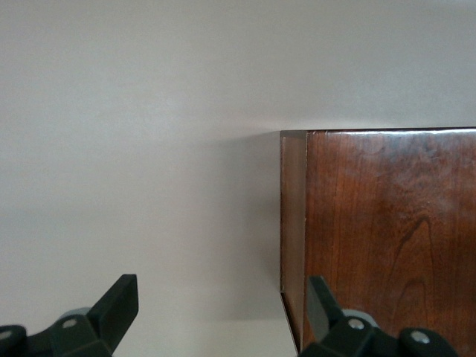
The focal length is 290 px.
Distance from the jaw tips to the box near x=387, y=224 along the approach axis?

213 mm

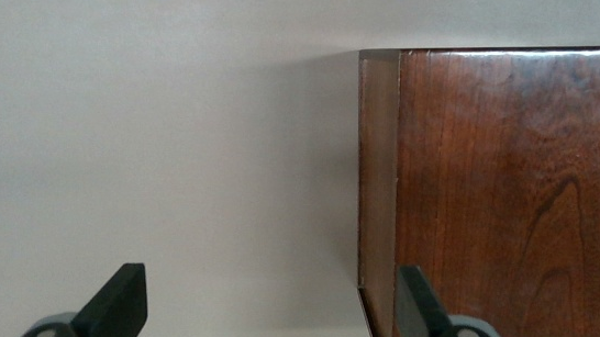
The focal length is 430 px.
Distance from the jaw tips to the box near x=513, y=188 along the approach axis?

216 mm

